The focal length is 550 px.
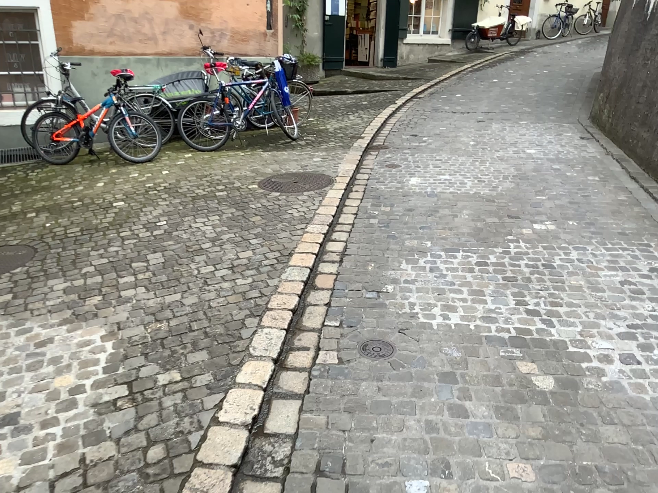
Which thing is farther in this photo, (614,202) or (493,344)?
(614,202)

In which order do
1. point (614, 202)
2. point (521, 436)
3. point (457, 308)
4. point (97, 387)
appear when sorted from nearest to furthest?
point (521, 436)
point (97, 387)
point (457, 308)
point (614, 202)

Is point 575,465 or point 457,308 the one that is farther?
point 457,308

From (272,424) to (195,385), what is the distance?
16.1 inches

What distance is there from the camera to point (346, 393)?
2.34m

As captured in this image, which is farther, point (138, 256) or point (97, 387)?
point (138, 256)

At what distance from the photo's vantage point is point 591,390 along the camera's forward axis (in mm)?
2332

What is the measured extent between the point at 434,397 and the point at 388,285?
1082mm

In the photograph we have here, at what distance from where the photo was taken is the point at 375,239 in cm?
399

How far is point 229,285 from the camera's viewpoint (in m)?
3.26

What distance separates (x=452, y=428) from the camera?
6.97 ft

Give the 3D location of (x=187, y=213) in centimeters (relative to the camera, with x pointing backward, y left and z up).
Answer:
(-459, 114, 28)

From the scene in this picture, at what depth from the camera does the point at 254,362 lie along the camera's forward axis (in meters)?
2.51

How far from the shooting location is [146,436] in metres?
2.06

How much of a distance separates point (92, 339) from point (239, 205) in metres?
2.16

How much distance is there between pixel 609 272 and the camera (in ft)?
11.2

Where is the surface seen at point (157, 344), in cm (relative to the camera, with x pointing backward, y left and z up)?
(-268, 82, -48)

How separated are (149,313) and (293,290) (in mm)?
812

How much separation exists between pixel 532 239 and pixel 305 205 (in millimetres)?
1825

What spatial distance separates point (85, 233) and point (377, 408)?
3036mm

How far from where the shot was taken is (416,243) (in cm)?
389

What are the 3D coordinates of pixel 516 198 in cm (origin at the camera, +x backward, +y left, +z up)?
(-478, -169, 43)

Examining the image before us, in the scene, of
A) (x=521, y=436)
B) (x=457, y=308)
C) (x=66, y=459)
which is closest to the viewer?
(x=66, y=459)
